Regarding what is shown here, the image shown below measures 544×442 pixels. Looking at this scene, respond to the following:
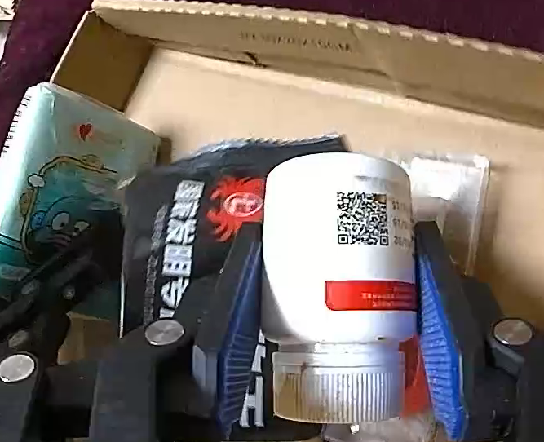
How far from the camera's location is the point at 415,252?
10.9 centimetres

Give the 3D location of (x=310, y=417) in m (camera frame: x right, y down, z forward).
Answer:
(0.007, 0.040, 0.096)

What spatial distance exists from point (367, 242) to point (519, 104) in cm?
5.8

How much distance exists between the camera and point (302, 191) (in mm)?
103

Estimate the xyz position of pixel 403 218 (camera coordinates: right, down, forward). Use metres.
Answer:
(0.027, 0.000, 0.104)

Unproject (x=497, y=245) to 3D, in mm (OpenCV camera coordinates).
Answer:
(60, 9, 128)

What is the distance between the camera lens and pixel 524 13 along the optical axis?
0.14m

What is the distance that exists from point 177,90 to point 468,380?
16.6 centimetres

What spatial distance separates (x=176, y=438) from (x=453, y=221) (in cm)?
9.1

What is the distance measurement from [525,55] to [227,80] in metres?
0.12

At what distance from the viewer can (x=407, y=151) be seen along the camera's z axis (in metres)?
0.15

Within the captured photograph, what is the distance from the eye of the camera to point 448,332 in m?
0.08

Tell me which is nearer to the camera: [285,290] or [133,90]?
[285,290]

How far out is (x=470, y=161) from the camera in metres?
0.13

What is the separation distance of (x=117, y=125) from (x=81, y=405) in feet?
0.40

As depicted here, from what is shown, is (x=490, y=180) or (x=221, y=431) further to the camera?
(x=490, y=180)

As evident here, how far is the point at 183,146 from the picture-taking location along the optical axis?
0.19 metres

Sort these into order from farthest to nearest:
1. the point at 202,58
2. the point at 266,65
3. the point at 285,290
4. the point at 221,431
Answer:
the point at 202,58
the point at 266,65
the point at 285,290
the point at 221,431

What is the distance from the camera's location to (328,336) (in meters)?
0.10

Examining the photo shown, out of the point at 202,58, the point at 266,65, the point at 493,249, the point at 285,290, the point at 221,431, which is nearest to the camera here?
the point at 221,431

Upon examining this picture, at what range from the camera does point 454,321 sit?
8.4 cm

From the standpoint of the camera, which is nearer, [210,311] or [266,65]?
[210,311]

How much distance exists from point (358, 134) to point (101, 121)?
9.1 cm
